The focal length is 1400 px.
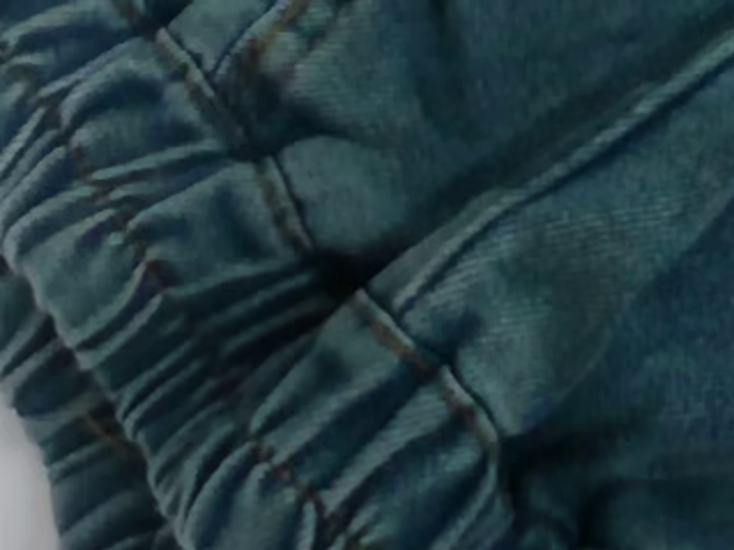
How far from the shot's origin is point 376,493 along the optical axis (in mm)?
209

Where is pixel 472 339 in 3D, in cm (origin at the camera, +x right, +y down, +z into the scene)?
(1.6, 1.0, 21.4)

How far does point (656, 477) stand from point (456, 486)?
3.2cm

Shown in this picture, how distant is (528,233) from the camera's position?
218 mm

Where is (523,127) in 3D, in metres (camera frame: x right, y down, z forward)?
(0.026, -0.024, 0.230)

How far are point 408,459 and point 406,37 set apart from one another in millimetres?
70

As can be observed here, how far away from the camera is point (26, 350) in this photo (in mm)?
234

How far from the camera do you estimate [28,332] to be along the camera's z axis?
23.4 centimetres

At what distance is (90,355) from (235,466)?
0.03 m

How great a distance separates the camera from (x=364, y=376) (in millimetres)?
213

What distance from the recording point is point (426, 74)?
23.1 centimetres

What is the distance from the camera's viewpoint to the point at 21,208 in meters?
0.23

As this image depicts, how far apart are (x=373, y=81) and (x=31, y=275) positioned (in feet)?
0.21

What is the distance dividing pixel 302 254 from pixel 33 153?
1.88 inches

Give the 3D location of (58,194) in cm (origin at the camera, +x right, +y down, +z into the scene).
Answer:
(-5.0, -1.3, 22.7)

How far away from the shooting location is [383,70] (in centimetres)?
23.1

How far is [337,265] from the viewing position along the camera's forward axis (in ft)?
0.74

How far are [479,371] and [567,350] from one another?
0.047 feet
